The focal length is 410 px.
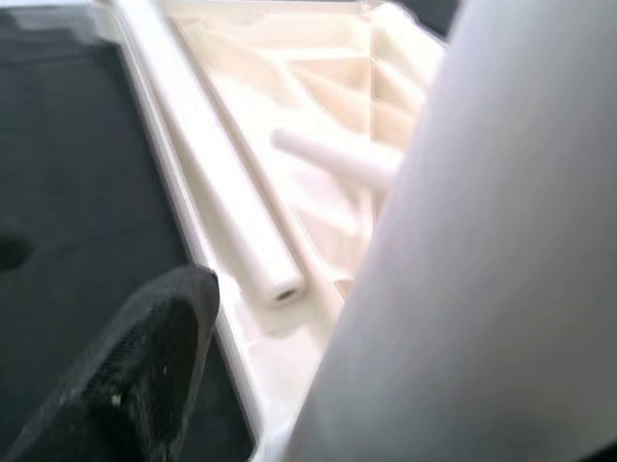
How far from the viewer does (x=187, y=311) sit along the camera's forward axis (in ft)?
0.261

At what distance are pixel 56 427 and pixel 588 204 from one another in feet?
0.244

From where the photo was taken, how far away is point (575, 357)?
0.053 meters

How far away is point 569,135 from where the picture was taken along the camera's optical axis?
1.69 inches

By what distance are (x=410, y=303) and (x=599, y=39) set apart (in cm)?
3.9

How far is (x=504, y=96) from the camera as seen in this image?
46 mm

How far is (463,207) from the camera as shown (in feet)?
0.173

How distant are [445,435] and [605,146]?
0.049 metres

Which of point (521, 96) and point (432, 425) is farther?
point (432, 425)

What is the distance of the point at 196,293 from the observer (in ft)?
0.275

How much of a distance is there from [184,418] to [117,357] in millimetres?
21

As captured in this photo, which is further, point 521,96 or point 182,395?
point 182,395

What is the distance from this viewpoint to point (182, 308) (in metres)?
0.078

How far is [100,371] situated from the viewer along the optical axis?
2.46 inches

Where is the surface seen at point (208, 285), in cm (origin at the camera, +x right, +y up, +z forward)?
(-2.2, -1.2, 8.9)

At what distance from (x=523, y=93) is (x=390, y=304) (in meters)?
0.035

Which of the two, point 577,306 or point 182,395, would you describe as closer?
point 577,306

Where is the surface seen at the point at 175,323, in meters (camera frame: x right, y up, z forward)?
(-0.024, -0.017, 0.075)

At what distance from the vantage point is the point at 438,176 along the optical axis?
0.055 meters

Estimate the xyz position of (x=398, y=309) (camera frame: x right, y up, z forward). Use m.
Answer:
(0.014, -0.012, 0.063)
